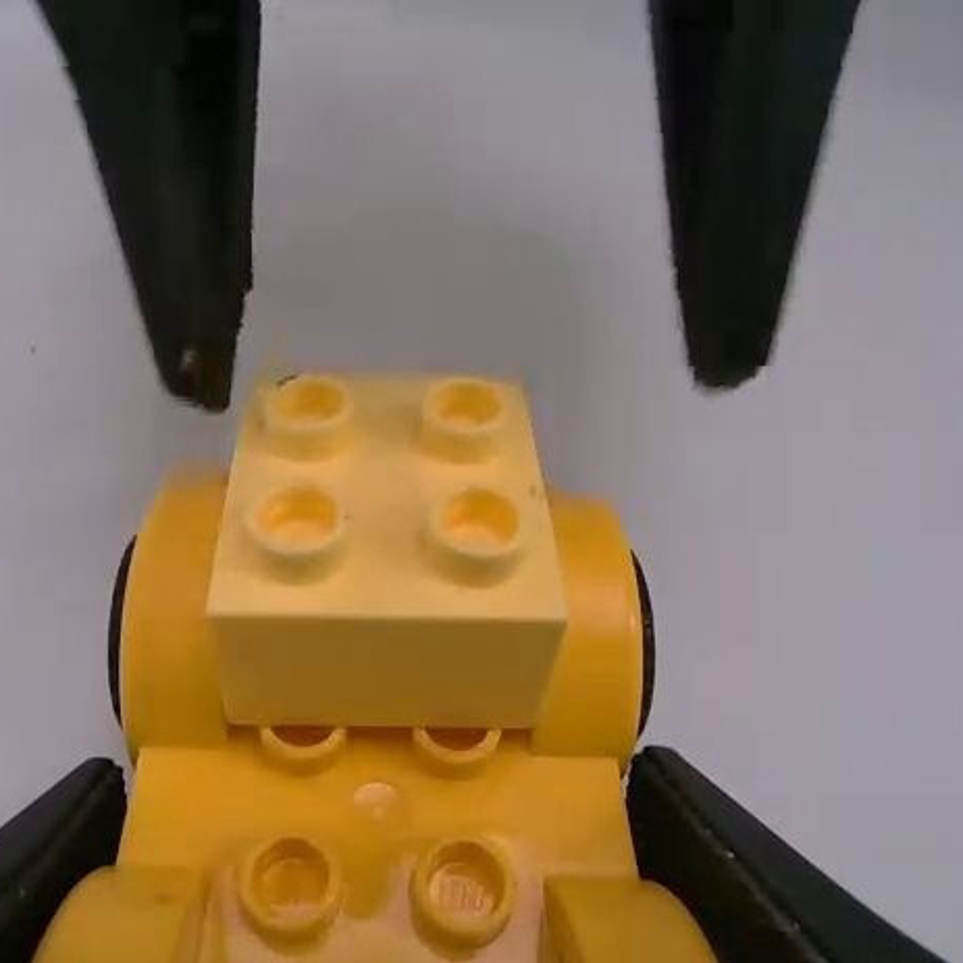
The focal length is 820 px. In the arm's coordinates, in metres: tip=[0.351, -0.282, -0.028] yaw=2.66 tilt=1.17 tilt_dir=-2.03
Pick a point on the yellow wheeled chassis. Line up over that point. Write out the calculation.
Yellow wheeled chassis: at (375, 805)
Going straight down, the gripper lands at: (375, 801)
Gap right in the picture ≈ 0.001 m
Gap up in the picture ≈ -0.006 m
Picture right, in the arm's axes = (cos(yaw), sin(yaw)) = (cos(2.66), sin(2.66)) = (-0.886, 0.463)
Picture up, in the arm's axes = (-sin(yaw), cos(yaw)) = (-0.463, -0.886)
Move = gap right · picture right + gap up · picture up = 0.001 · (-0.886, 0.463) + (-0.006) · (-0.463, -0.886) = (0.002, 0.006) m
Goal = tip + move = (0.351, -0.282) + (0.002, 0.006) = (0.353, -0.276) m
Length of the move = √(0.002² + 0.006²) = 0.006 m
Already lined up (within 0.02 m)? 0.006 < 0.02, so yes
